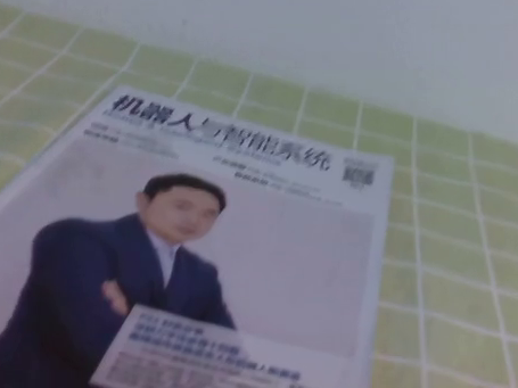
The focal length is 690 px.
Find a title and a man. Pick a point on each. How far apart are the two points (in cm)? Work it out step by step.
Title: pixel (224, 134), depth ≈ 48.0 cm
Man: pixel (96, 269), depth ≈ 34.1 cm
Offset in the image plane ≈ 7.6 cm
Depth offset = 48.0 - 34.1 = 13.9 cm
Straight-line distance = √(offset in the image plane² + depth offset²) = √(7.6² + 13.9²) = 15.8 cm
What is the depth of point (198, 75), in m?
0.55
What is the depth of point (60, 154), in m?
0.41
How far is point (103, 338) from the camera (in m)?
0.31
